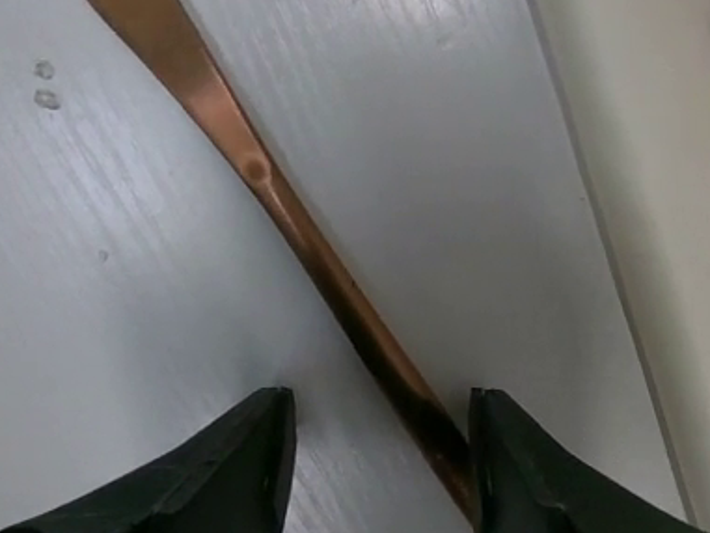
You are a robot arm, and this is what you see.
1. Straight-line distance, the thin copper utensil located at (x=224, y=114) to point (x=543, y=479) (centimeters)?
8.6
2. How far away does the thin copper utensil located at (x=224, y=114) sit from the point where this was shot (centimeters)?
13.7
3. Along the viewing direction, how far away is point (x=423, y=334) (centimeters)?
14.4
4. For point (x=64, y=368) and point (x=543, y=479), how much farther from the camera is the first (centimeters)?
6.1
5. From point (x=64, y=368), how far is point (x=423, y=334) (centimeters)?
7.4
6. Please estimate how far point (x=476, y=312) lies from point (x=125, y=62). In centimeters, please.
7.9
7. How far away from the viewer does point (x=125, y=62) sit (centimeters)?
13.6
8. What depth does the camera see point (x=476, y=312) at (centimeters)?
14.2
